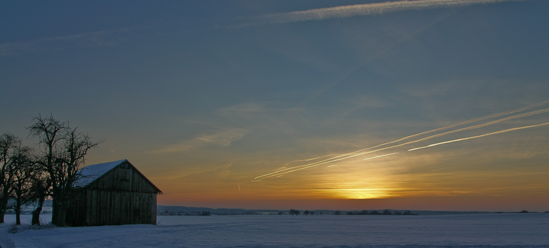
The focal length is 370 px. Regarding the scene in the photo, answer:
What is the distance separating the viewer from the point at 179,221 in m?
77.8

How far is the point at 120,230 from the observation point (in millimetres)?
35438

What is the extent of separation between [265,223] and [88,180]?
96.9 feet

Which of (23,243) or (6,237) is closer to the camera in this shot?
(23,243)

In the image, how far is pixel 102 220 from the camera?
4134 cm

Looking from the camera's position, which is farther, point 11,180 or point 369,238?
point 11,180

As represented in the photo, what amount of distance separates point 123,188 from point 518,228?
153 ft

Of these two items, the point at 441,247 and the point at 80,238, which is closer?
the point at 441,247

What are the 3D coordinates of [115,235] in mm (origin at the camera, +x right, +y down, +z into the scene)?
(-12762, 8905, 29703)

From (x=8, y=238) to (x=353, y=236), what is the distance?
84.7ft

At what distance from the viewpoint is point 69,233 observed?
31.7 meters

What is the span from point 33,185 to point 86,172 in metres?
7.33

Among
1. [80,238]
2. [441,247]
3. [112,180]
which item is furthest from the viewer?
[112,180]

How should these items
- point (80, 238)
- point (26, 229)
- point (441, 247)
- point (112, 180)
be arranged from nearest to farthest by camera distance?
point (441, 247) < point (80, 238) < point (26, 229) < point (112, 180)

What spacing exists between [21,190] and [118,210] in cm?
1295

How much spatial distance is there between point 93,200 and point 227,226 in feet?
52.1

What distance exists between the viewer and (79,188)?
133ft

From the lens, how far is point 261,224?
2319 inches

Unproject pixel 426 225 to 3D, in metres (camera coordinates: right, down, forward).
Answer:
(21.34, 14.28, 52.00)

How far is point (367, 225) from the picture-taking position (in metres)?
54.4

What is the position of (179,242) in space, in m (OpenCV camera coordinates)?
(-6.19, 7.75, 24.17)

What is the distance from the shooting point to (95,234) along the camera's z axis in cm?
3005

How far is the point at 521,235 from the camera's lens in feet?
102
